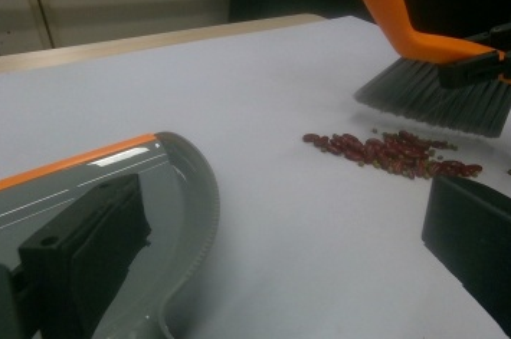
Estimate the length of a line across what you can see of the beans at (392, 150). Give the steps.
Actual span ≈ 12.9 cm
Edges: (333, 135), (479, 173)
Span in the image = sqrt((479 - 333)^2 + (173 - 135)^2) = 151 px
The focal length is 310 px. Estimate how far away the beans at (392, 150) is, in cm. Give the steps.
Depth = focal length * actual span / span in the image = 310 * 12.9 / 151 = 26.5 cm
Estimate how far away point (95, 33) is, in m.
1.317
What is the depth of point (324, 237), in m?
0.199
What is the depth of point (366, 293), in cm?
17.3
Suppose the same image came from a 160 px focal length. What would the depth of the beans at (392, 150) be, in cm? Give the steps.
Depth = focal length * actual span / span in the image = 160 * 12.9 / 151 = 13.7 cm
